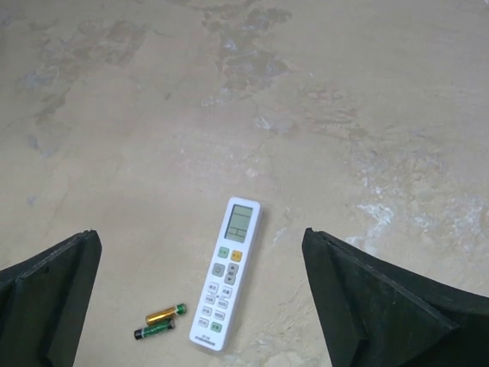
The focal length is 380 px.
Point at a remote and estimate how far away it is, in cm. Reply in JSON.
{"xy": [230, 258], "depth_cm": 37.6}
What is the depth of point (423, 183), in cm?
36.7
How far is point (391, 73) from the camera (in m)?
0.420
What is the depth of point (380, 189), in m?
0.376
